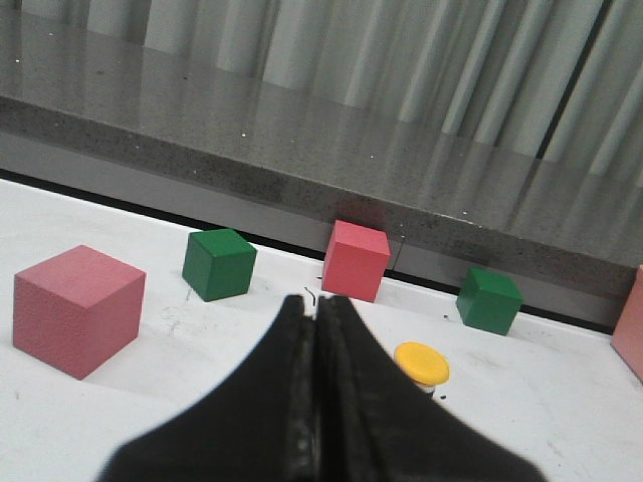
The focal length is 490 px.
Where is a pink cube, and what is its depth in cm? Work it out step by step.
Position in the image: (76, 310)
Edge pixels: (14, 282), (136, 336)
Size in the image = sqrt((136 - 14)^2 + (336 - 282)^2) = 133 px
Real size ≈ 9.4 cm
Depth = focal length * real size / size in the image = 490 * 9.4 / 133 = 34.6 cm
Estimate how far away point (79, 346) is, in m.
0.325
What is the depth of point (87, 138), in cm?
55.5
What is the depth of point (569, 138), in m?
1.166
